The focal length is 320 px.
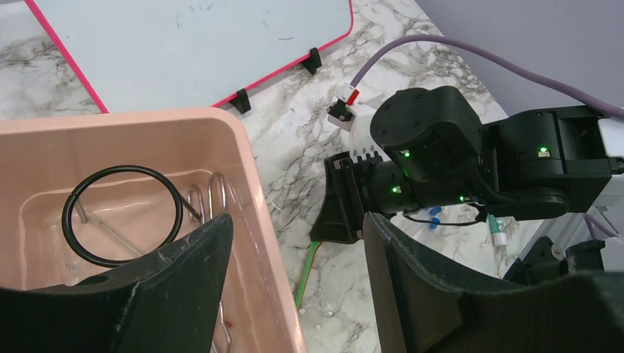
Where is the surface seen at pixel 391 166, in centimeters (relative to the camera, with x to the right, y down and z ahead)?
(7.7, -1.4, 32.3)

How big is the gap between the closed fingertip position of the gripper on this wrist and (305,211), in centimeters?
29.2

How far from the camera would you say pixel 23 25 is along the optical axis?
0.395 metres

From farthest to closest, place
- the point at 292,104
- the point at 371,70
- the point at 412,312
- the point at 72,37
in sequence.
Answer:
the point at 371,70, the point at 292,104, the point at 72,37, the point at 412,312

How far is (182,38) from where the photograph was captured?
1.204 ft

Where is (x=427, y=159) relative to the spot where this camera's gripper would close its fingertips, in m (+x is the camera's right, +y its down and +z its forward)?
(0.095, -0.035, 0.099)

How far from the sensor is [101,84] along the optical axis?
1.068ft

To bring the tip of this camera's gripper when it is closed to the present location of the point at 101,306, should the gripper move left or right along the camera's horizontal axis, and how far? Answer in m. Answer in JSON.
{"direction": "left", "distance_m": 0.030}

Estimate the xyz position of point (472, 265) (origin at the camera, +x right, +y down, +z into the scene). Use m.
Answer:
(0.255, 0.137, 0.510)

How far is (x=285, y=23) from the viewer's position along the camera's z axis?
0.458 meters

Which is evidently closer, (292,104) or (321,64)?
(292,104)

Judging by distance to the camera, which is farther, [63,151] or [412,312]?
[63,151]

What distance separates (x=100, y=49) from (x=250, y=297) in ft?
0.959

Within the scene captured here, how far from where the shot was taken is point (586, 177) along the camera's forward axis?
0.217 meters

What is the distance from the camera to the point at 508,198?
0.246 m

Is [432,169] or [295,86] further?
[295,86]

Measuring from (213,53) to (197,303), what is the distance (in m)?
0.367

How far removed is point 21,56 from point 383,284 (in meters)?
0.499

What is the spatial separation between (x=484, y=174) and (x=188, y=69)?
34.0 cm

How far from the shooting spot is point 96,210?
34.5cm

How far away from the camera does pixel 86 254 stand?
226mm

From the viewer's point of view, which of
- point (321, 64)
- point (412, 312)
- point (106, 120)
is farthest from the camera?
point (321, 64)

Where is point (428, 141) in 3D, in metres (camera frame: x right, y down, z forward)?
(0.084, -0.028, 0.234)

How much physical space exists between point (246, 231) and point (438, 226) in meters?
0.345

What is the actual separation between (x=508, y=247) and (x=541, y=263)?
0.055 meters

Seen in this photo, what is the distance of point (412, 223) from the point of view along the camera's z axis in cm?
49.8

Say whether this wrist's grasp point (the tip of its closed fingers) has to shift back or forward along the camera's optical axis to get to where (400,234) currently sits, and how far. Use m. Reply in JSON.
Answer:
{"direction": "back", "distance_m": 0.035}
